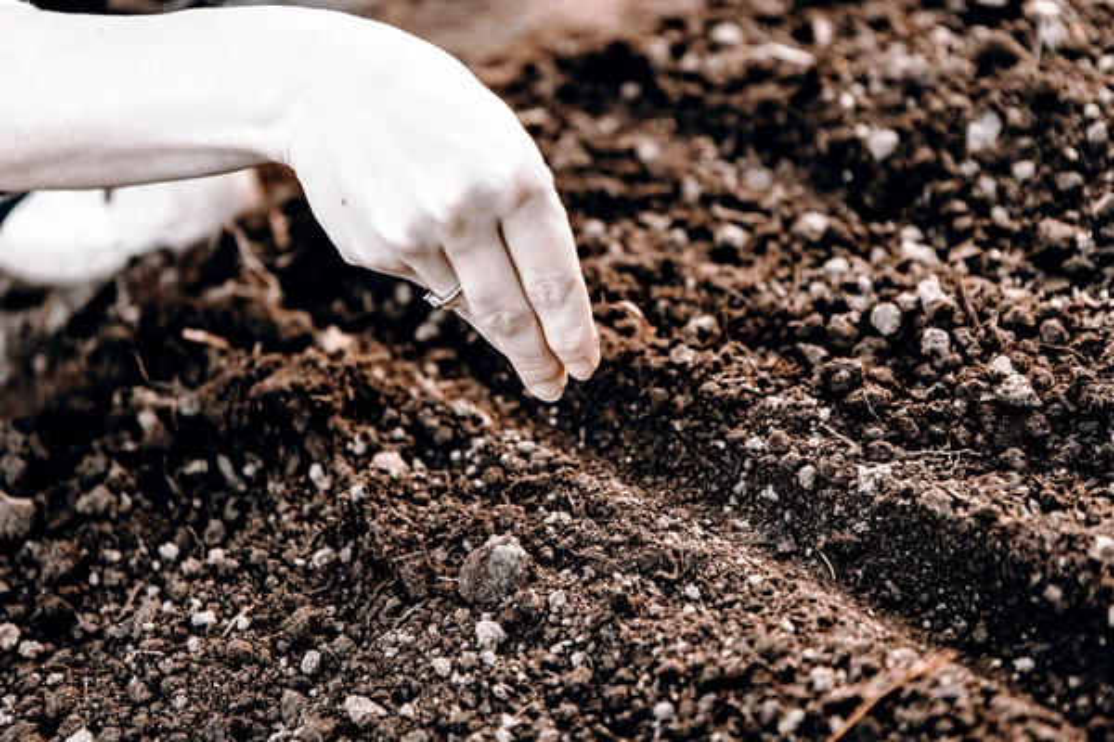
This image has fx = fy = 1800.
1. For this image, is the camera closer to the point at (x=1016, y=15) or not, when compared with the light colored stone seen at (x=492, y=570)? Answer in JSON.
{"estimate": false}
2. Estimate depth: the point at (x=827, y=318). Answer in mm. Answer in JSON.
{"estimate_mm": 762}
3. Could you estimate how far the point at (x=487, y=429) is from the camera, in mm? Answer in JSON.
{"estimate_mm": 754}
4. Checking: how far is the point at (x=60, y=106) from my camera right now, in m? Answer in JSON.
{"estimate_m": 0.676}
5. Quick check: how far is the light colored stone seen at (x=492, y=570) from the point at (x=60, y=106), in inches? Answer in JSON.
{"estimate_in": 9.4}
